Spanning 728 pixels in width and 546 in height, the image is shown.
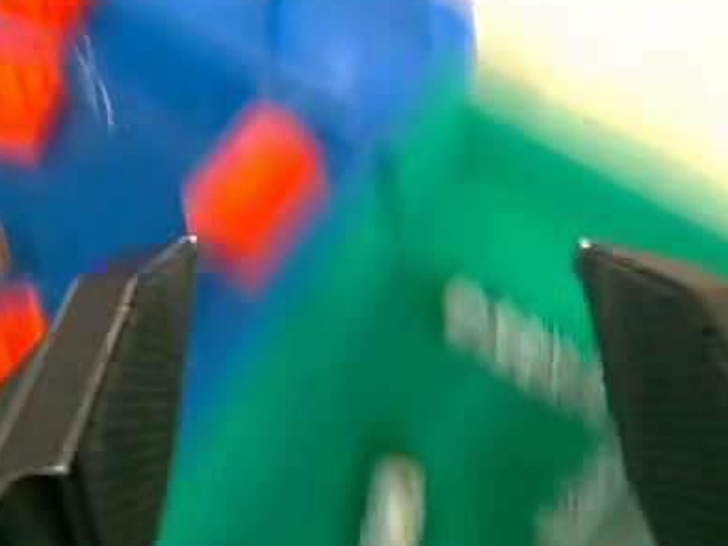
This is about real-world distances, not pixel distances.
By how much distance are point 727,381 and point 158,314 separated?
0.057 metres

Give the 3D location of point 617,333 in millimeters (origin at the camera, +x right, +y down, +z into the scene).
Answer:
(31, 7, 96)

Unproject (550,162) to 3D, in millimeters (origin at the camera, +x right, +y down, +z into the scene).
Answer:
(48, -29, 196)

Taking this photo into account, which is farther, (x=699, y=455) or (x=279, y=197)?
(x=279, y=197)

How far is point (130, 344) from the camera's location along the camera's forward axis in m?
0.070

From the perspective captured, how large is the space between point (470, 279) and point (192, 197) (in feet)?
0.282

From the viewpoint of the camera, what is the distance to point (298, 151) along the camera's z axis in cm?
22.4

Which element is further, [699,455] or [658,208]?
[658,208]

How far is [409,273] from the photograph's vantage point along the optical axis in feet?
0.703

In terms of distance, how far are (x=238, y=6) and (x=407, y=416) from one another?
14.1 centimetres

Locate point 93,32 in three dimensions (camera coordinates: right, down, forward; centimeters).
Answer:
(-9.1, -8.2, 23.4)

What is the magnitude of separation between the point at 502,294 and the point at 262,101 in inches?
3.80

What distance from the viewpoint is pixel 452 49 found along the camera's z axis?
20.3 centimetres

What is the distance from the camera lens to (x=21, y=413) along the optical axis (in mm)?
62

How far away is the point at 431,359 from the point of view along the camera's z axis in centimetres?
21.1

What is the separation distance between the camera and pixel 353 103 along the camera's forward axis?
0.238 meters

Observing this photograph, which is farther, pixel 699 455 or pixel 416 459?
pixel 416 459

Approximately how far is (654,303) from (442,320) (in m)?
0.130

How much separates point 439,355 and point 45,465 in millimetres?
162

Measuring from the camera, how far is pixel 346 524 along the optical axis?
0.630 feet

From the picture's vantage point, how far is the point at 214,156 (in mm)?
223
